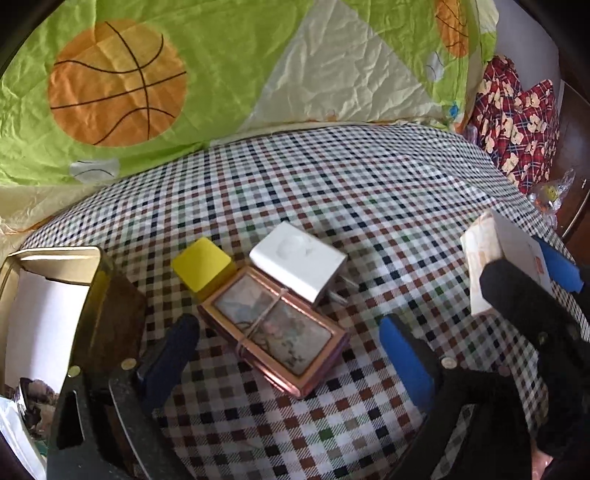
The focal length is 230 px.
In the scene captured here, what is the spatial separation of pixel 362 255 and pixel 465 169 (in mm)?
276

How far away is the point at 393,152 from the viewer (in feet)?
0.814

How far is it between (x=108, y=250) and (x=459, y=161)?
0.468 m

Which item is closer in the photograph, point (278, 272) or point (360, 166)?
point (278, 272)

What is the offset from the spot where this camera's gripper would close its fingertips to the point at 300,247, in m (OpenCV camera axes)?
(0.007, -0.038, 0.002)

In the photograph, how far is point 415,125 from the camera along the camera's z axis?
0.315m

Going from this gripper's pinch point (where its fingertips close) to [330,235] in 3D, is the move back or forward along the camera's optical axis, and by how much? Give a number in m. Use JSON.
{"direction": "forward", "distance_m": 0.034}

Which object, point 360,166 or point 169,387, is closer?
point 169,387

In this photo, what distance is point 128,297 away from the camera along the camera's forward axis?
0.350 ft

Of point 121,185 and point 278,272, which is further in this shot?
point 121,185

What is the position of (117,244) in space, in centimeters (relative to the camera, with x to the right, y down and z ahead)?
(-15.4, -0.7, 16.1)

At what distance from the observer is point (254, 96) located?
8.18 inches

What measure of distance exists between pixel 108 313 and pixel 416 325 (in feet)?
0.578

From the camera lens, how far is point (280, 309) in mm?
111

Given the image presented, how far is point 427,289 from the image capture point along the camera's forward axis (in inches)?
5.28

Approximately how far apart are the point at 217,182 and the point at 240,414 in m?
0.195

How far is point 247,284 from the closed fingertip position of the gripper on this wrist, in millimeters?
29

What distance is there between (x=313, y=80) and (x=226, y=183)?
0.565 feet

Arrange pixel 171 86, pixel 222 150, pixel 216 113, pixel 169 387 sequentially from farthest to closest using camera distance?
pixel 222 150, pixel 216 113, pixel 171 86, pixel 169 387

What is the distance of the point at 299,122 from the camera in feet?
0.882

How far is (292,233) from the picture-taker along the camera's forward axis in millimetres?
139

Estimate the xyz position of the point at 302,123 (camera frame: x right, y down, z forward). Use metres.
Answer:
(0.019, -0.175, 0.270)

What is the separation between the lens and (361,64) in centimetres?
21.3

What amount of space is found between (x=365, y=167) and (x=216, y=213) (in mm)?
162

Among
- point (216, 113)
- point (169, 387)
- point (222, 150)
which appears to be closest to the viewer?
point (169, 387)

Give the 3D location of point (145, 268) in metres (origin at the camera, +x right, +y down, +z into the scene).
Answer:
(-0.108, 0.012, 0.146)

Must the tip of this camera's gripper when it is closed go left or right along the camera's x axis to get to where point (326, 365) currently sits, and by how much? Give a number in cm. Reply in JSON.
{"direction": "right", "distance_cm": 1.8}
